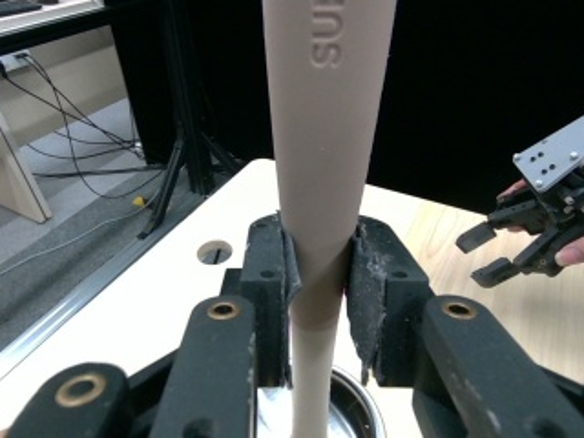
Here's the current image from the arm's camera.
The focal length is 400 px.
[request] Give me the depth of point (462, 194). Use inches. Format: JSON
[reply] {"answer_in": 47.1}
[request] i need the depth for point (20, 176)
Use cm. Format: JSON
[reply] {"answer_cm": 152.7}
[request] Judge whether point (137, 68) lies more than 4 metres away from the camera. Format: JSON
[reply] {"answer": false}
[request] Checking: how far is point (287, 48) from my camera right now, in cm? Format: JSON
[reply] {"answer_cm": 6.6}
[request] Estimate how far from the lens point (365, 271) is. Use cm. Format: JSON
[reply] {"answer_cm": 8.7}
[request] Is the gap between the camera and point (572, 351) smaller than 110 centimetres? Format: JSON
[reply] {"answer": true}
